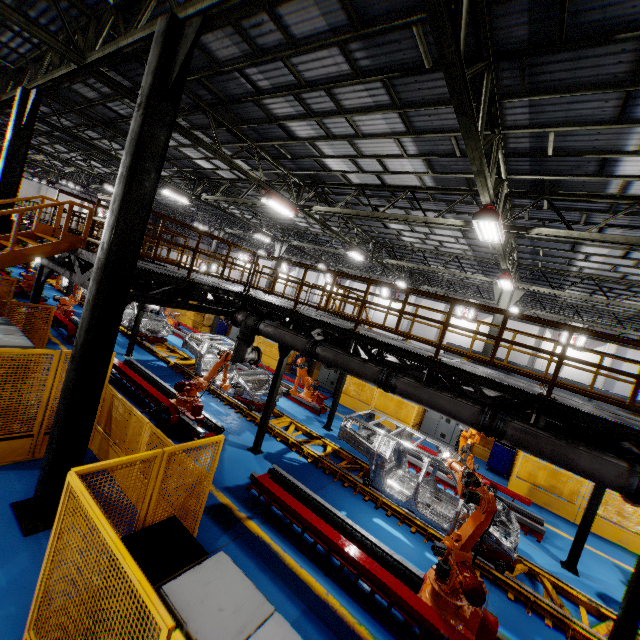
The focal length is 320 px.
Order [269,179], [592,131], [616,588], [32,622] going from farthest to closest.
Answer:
[269,179], [616,588], [592,131], [32,622]

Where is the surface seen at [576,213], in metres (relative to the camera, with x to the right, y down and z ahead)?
(7.33, -3.04, 9.14)

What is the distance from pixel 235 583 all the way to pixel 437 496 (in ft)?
26.0

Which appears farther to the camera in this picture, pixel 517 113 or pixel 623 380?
pixel 623 380

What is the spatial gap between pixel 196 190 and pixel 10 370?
13.8m

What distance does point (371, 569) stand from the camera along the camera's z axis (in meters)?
5.37

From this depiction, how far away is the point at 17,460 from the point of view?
6.20 m

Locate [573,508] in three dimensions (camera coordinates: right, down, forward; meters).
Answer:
(8.63, 6.42, 10.89)

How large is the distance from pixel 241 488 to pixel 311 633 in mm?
3277

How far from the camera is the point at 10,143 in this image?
9109 millimetres

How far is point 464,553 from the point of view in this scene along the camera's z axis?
5469 mm

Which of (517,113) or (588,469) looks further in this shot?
(517,113)

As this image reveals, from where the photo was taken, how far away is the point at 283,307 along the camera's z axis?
9.12m

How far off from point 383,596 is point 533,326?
1105 inches

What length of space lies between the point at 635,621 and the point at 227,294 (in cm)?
1014

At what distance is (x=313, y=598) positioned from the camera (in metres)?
5.21

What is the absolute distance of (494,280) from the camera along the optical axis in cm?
1573

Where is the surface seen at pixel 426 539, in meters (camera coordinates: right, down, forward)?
(2.51, 5.17, 7.54)

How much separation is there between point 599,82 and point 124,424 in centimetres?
1033

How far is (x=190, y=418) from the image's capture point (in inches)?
360

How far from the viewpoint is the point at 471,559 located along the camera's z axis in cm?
543

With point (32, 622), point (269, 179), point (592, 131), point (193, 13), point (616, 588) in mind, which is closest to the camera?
point (32, 622)

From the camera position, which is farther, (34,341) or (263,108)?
(34,341)
